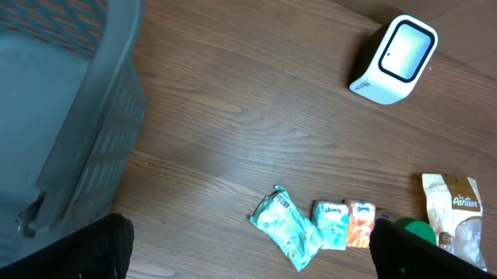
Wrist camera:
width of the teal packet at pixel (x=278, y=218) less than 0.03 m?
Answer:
no
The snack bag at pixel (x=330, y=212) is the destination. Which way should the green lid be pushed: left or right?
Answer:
left
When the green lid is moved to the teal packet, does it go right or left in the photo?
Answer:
left
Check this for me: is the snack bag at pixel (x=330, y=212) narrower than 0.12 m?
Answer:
yes
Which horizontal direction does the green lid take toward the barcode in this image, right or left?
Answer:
left
